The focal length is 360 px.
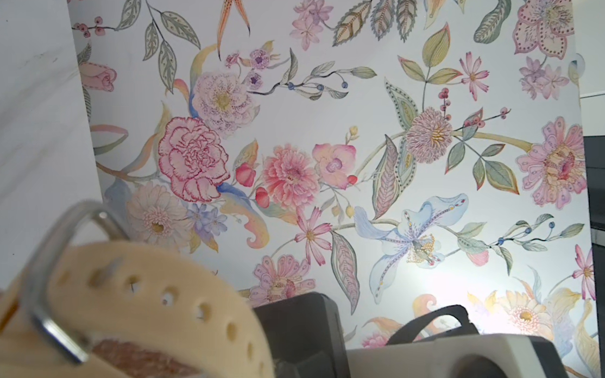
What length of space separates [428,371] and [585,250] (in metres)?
0.85

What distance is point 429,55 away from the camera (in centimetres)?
73.0

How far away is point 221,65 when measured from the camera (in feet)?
2.23

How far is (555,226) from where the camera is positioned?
786 millimetres

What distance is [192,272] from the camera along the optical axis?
71mm

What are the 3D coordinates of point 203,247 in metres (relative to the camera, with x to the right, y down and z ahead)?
(-0.194, 0.106, 0.703)

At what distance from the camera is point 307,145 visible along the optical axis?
71.3 cm

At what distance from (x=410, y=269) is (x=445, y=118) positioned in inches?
11.50

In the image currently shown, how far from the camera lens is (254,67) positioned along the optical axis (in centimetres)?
68.8

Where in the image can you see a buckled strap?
(153,308)

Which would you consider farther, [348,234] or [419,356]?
[348,234]

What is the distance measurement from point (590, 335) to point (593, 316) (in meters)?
0.04

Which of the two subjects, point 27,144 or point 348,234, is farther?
point 348,234

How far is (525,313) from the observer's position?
79.7 centimetres

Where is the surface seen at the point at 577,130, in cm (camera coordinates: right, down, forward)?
(55.4, -11.2, 77.2)

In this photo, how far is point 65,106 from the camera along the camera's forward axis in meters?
0.52

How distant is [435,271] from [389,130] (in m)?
0.28

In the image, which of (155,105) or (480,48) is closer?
(155,105)
